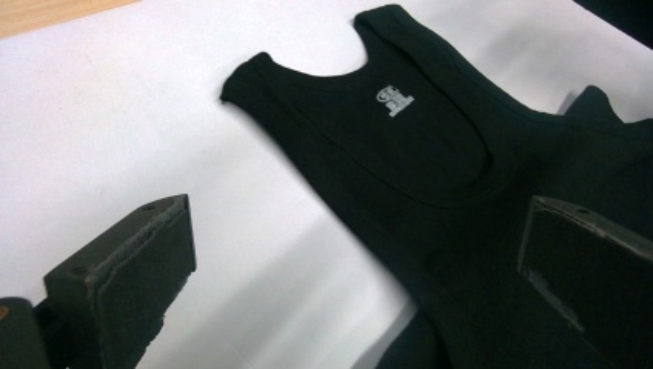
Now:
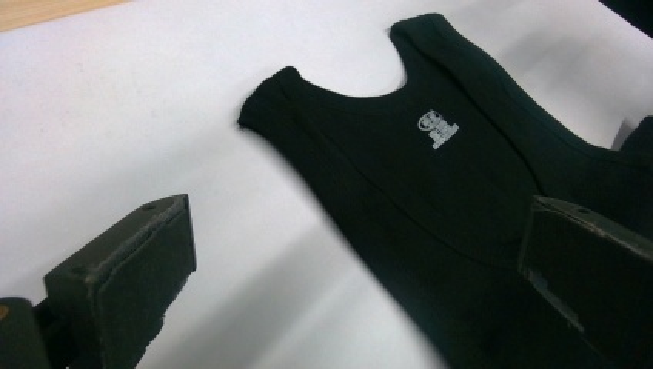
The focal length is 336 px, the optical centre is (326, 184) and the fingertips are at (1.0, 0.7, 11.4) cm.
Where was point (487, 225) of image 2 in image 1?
[436, 176]
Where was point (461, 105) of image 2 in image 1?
[416, 80]
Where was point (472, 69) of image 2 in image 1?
[426, 50]
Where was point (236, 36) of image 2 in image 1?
[217, 29]
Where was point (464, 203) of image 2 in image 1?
[416, 159]
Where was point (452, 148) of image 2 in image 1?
[406, 115]
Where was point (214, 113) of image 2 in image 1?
[200, 91]
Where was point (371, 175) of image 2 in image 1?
[334, 138]
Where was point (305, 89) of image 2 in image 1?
[277, 71]
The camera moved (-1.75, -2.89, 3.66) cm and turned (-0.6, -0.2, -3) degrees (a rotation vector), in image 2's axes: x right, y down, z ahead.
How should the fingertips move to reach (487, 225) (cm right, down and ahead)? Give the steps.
Same point in image 1: (436, 176)
Lens distortion: small
Without the rotation = (436, 176) rotated by (0.6, 0.2, 3) degrees = (438, 178)
Shift in x = 438 - 487 = -49 px
Pixels from centre = 438 - 326 = 112 px
Depth = (focal length * move right - pixels from centre * move ahead) / shift = (336 * (-1.75) - 112 * 3.66) / (-49) = (-588 - 409.92) / (-49) = -997.92 / (-49) = 20.4 cm
Right of the camera = (x - centre x) * depth / focal length = (487 - 326) * 20.4 / 336 = 9.8 cm
Down from the camera = (y - centre y) * depth / focal length = (225 - 184) * 20.4 / 336 = 2.5 cm
Offset = (right, down, depth) - fingertips = (9.8, 2.5, 20.4) - (1.0, 0.7, 11.4) = (8.8, 1.8, 9.0) cm
Between the fingers? no
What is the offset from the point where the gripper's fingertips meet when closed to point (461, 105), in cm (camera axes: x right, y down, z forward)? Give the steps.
Same point in image 1: (416, 80)
Lens distortion: small
Without the rotation = (416, 80) rotated by (0.6, 0.2, 3) degrees = (423, 81)
Shift in x = 423 - 461 = -38 px
Pixels from centre = 423 - 326 = 97 px
Depth = (focal length * move right - pixels from centre * move ahead) / shift = (336 * (-1.75) - 97 * 3.66) / (-38) = (-588 - 355.02) / (-38) = -943.02 / (-38) = 24.8 cm
Right of the camera = (x - centre x) * depth / focal length = (461 - 326) * 24.8 / 336 = 10.0 cm
Down from the camera = (y - centre y) * depth / focal length = (105 - 184) * 24.8 / 336 = -5.8 cm
Offset = (right, down, depth) - fingertips = (10.0, -5.8, 24.8) - (1.0, 0.7, 11.4) = (9.0, -6.5, 13.4) cm
Between the fingers? no
